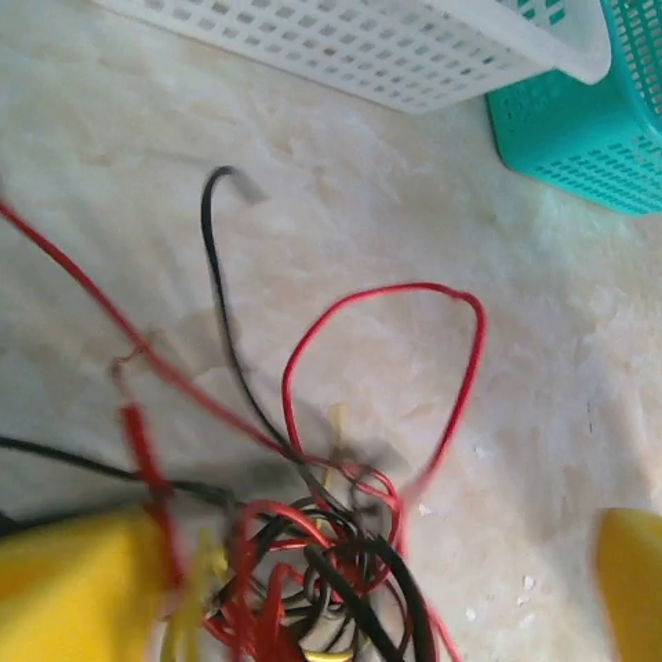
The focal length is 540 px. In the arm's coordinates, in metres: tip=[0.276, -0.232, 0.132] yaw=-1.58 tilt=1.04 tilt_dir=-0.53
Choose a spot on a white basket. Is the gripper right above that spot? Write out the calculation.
White basket: pixel (400, 55)
Going straight down, the gripper lands at: (146, 542)
Error right in the picture ≈ 0.058 m
Error up in the picture ≈ 0.208 m
Picture right, in the arm's axes = (cos(yaw), sin(yaw)) = (cos(-1.58), sin(-1.58)) = (-0.009, -1.000)
Picture up, in the arm's axes = (-sin(yaw), cos(yaw)) = (1.000, -0.009)
Move = error right × picture right + error up × picture up = 0.058 × (-0.009, -1.000) + 0.208 × (1.000, -0.009) = (0.207, -0.060) m
Target = tip + move = (0.276, -0.232) + (0.207, -0.060) = (0.483, -0.292) m
Length of the move = √(0.207² + (-0.060)²) = 0.216 m
Lined up (within 0.02 m)? 0.216 ≥ 0.02, so no
